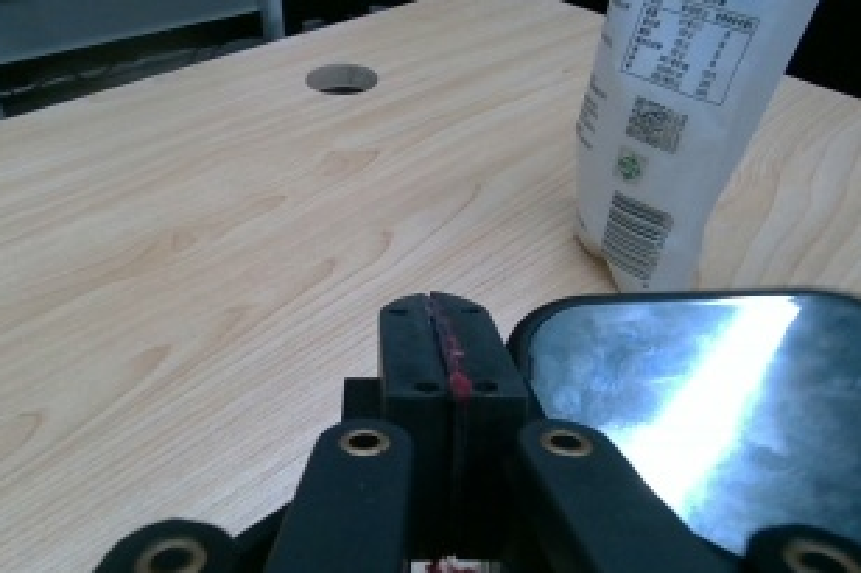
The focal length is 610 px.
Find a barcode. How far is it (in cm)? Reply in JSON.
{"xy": [638, 225], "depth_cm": 24.1}
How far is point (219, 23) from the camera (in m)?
1.603
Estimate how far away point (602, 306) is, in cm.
13.4
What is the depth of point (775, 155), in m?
0.351
